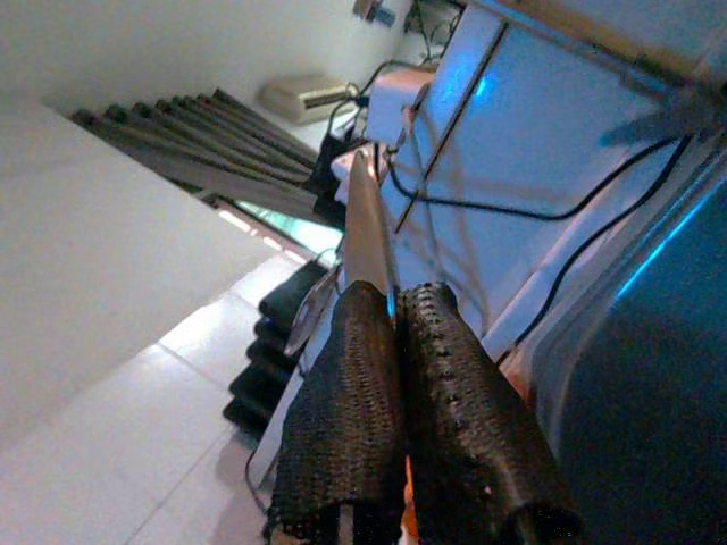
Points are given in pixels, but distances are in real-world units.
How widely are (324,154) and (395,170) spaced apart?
0.147m

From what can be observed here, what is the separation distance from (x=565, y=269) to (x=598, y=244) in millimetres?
45

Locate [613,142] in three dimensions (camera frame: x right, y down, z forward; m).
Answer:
(0.206, -0.103, 0.374)

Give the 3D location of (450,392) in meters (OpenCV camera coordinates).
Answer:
(0.012, 0.018, 0.065)

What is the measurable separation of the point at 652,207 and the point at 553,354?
0.166m

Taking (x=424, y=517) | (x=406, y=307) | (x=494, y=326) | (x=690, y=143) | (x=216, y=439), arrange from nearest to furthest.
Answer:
1. (x=424, y=517)
2. (x=406, y=307)
3. (x=690, y=143)
4. (x=494, y=326)
5. (x=216, y=439)

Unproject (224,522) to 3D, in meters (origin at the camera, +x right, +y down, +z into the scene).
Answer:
(-0.269, 0.493, 0.871)

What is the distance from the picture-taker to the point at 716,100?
353mm

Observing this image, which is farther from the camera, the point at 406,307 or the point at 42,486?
the point at 42,486

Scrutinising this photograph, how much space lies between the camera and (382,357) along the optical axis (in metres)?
0.071

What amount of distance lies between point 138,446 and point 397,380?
102.2 cm

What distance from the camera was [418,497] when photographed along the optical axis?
0.209ft

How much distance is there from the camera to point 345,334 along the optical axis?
76 millimetres

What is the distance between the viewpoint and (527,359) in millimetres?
502

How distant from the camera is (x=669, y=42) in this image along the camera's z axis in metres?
0.397

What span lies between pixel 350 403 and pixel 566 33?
41.7 cm

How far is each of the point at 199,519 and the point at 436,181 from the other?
0.776 meters

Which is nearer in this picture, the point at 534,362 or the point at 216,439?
the point at 534,362

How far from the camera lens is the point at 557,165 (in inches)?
18.45

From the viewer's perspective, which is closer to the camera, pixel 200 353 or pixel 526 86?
pixel 526 86

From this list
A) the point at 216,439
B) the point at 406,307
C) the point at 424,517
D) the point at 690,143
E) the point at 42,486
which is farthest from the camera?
the point at 216,439

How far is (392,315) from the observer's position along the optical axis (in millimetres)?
90

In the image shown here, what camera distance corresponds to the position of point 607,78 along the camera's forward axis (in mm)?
418
